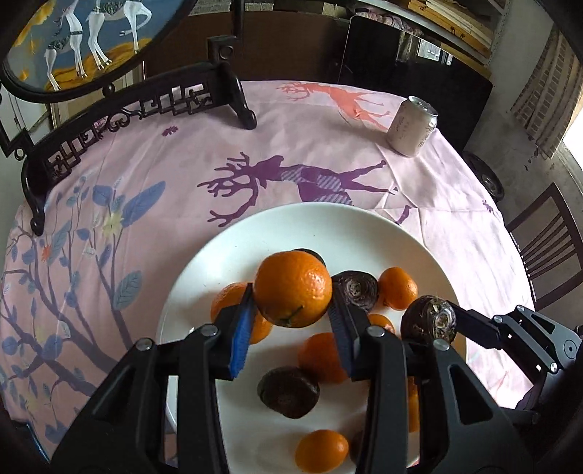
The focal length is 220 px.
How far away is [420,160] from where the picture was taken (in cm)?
31.7

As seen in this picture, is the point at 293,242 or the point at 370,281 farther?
the point at 293,242

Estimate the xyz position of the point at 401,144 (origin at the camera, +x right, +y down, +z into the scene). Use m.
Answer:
(0.173, -0.137, 0.304)

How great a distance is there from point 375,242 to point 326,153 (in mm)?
147

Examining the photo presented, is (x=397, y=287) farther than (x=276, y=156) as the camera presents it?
No

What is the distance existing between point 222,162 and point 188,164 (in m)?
0.043

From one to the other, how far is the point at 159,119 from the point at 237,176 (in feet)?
0.690

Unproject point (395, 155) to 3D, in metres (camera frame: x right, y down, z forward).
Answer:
(0.163, -0.118, 0.311)

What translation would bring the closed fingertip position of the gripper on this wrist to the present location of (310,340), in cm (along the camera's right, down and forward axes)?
(1.2, 3.7, 0.4)

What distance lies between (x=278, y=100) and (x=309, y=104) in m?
0.056

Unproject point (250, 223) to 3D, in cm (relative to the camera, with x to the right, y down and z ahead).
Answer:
(-3.2, -0.6, 17.4)

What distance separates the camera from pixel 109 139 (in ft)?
0.842

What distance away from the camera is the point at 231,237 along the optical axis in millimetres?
167

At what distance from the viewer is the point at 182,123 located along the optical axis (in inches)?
11.40

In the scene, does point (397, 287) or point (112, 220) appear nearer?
point (397, 287)

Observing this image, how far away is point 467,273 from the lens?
21.3cm

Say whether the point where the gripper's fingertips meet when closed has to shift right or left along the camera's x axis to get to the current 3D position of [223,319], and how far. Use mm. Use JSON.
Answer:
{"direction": "left", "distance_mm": 29}

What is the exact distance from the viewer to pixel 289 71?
30.77 inches

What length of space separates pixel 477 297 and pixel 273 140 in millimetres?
340

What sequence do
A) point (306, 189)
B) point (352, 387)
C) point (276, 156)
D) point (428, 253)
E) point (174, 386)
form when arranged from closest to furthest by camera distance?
1. point (174, 386)
2. point (352, 387)
3. point (428, 253)
4. point (306, 189)
5. point (276, 156)

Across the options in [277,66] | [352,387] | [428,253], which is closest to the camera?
[352,387]

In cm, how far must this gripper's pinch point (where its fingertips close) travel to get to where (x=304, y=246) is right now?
6.7

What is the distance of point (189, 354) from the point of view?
62mm

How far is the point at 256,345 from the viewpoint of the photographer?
0.501 ft

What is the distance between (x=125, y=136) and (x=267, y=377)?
1.255ft

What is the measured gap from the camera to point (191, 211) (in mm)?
208

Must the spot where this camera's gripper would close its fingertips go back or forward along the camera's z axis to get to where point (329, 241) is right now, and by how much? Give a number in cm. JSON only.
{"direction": "forward", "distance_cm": 6.7}
